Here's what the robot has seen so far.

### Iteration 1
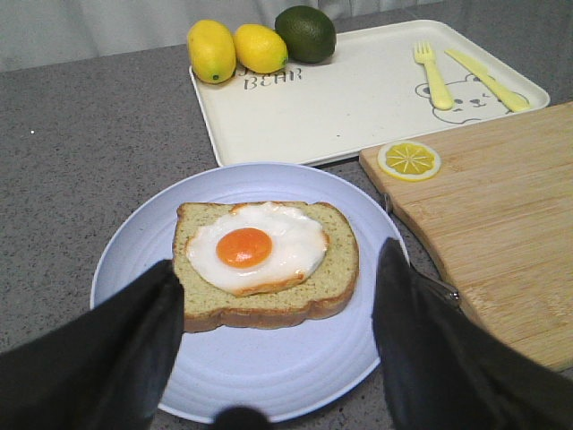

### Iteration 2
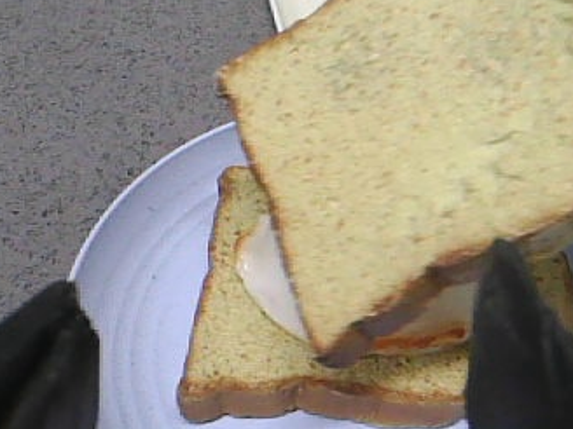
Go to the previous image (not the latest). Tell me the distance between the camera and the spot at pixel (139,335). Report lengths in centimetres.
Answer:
about 8.6 cm
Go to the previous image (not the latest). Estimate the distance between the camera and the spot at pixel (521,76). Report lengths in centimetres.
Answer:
about 52.7 cm
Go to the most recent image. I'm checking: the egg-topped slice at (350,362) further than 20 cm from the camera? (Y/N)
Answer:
Y
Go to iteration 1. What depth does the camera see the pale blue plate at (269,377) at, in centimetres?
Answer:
about 28.5 cm
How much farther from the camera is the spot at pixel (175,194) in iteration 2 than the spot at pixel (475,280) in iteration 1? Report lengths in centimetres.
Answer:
6.4 cm
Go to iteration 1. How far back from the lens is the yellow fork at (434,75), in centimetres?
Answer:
about 54.1 cm
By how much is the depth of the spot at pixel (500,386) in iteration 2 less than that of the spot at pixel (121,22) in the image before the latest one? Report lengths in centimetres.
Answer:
52.8 cm
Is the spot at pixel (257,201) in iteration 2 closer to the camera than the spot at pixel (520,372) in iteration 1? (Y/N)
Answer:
N
